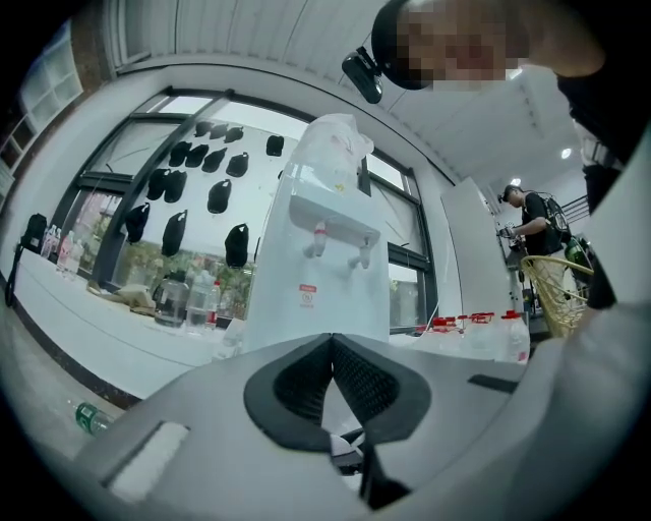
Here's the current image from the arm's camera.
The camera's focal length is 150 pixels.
**Question:** Range to the point at <341, 128> in metres?
**Answer:** Around 0.507 m.

**Question:** The point at <396, 307> closer than 3 m to the lens?
**Answer:** Yep.

**Question:** How far away does the point at <434, 345> sit from the point where this was shot in metres?
**Answer:** Around 0.485 m.

**Question:** At what distance from the camera does the point at <233, 309> appear in metres?
**Answer:** Around 0.747 m.

**Question:** By what amount is the point at <407, 174> deeper than the point at <195, 256> in metres?
**Answer:** Around 1.276 m.

**Question:** Let me know the depth of the point at <383, 320>. Use metres.
**Answer:** Around 0.332 m.

